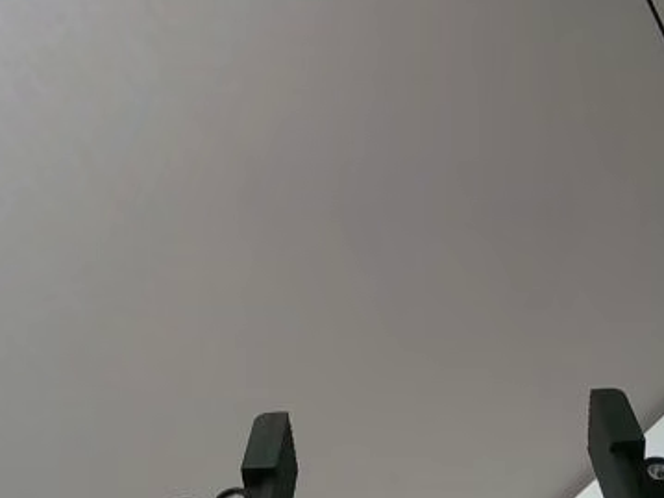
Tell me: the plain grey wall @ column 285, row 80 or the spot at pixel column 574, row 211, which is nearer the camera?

I'd say the plain grey wall @ column 285, row 80.

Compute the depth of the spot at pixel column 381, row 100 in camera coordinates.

I'd estimate 43.6 cm.

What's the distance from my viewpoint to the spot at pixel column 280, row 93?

Maybe 41.9 cm.

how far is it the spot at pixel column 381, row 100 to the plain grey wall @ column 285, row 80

About 6.0 cm apart.

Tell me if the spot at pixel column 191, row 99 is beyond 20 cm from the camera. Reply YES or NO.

YES

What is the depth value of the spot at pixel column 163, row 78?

It's roughly 40.1 cm from the lens.

